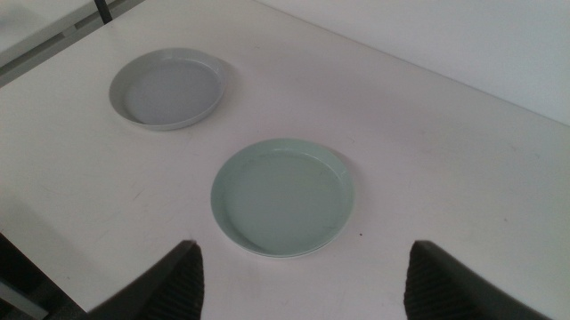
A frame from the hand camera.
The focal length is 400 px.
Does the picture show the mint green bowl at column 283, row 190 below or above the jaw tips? Above
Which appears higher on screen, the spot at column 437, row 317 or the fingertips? The fingertips
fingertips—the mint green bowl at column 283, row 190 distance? Approximately 41.4 cm
